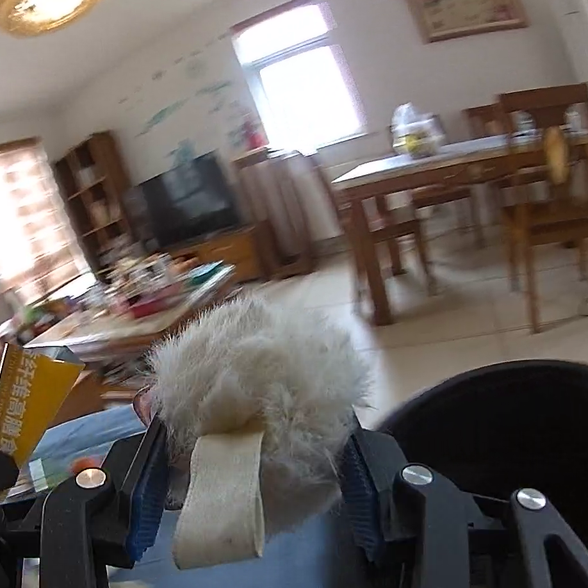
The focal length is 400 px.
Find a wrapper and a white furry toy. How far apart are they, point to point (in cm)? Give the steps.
Wrapper: pixel (27, 404), depth ≈ 18.9 cm
White furry toy: pixel (264, 385), depth ≈ 9.2 cm
Gap in the image plane ≈ 13.3 cm
Depth gap = 18.9 - 9.2 = 9.7 cm
Distance = √(gap in the image plane² + depth gap²) = √(13.3² + 9.7²) = 16.5 cm
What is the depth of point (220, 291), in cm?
226.6
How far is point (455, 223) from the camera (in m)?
2.920
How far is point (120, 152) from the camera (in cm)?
404.6
